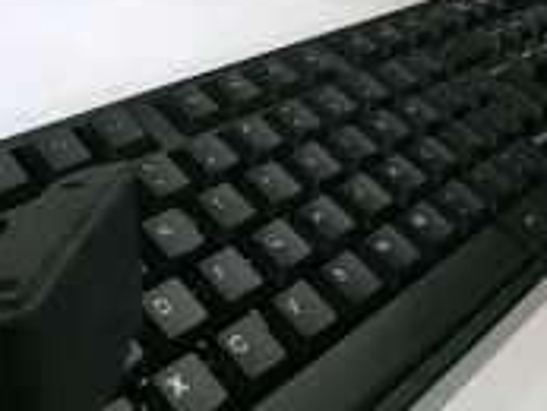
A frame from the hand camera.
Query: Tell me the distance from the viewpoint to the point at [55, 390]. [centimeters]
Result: 6.6 cm
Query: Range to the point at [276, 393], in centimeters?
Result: 16.4 cm
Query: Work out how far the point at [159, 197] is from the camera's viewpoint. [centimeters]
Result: 19.3 cm
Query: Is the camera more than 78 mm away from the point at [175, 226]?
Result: yes
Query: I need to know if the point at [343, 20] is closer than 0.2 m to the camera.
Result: no
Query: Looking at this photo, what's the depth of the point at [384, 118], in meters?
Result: 0.244 m
